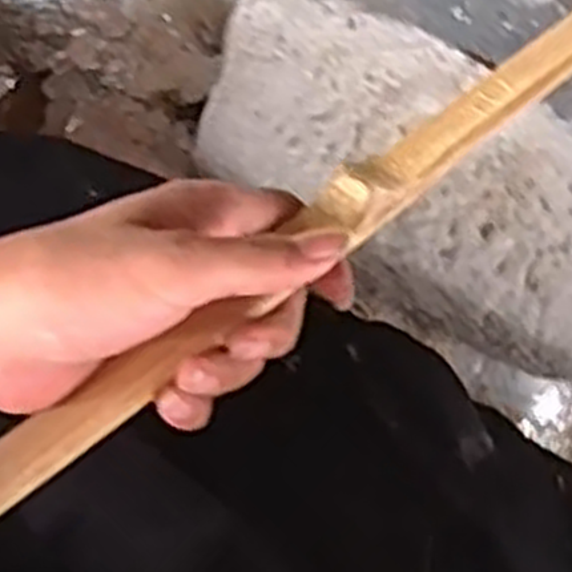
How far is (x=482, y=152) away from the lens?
516mm

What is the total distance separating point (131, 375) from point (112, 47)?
11.23 inches

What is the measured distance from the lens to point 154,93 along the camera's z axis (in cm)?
59.0

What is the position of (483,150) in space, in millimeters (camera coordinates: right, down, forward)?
(95, -65, 517)

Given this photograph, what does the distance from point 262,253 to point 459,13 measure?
34.8 centimetres

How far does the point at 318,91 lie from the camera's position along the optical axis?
0.517m

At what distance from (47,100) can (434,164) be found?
286mm

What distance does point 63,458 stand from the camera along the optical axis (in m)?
0.356

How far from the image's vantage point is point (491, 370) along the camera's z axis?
592 millimetres

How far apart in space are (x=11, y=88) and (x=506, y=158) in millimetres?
284

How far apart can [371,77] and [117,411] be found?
23.8cm

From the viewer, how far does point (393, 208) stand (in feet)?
1.255

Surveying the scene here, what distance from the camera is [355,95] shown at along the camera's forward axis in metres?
0.518

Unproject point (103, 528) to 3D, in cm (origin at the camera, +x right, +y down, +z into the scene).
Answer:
(-6.7, 8.8, 38.9)

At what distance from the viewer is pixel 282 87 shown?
516 mm

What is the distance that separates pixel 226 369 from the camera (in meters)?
0.362

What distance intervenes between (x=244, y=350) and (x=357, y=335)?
184 mm

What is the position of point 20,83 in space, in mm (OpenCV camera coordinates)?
(-153, -117, 603)
